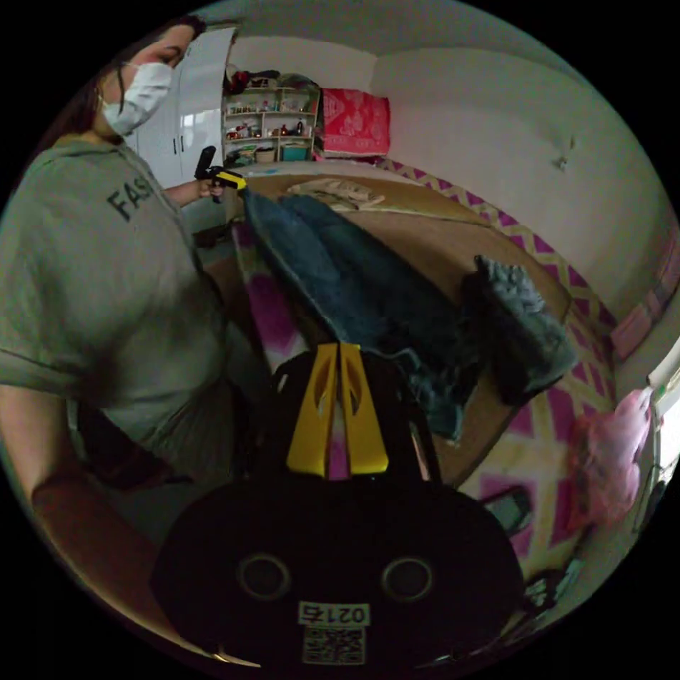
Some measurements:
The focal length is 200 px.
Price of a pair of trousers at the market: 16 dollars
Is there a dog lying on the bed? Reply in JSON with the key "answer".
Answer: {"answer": "no"}
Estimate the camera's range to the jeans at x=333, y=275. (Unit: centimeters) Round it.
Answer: 50
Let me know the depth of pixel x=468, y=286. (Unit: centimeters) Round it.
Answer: 48
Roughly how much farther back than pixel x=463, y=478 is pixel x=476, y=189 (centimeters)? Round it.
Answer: 113
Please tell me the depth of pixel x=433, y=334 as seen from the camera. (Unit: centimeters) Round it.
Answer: 39
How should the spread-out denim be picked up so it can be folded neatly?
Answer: Grip both ends and keep it flat
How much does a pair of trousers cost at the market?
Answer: 16 dollars
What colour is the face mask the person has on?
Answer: White
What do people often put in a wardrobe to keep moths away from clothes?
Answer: Mothballs or cedar blocks
